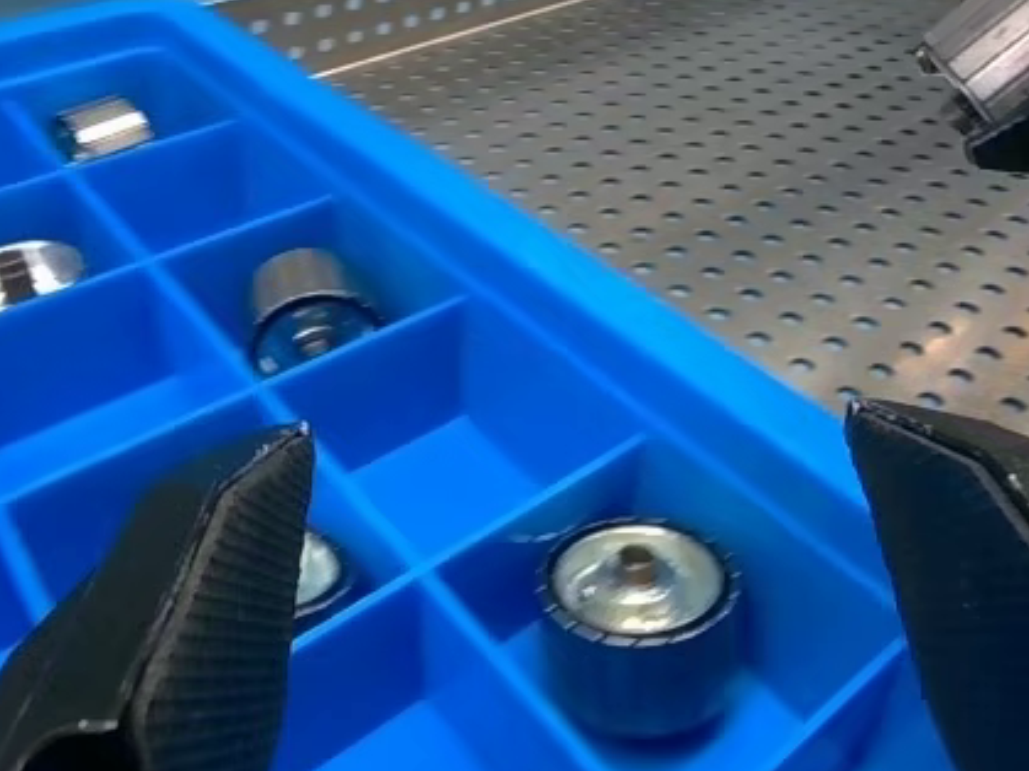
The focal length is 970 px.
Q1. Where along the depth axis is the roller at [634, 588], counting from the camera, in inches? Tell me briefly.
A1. The z-distance from the camera to the roller at [634, 588] is 6.4 in.

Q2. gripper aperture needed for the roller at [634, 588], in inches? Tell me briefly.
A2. The real-world width of the roller at [634, 588] is close to 1.2 in.

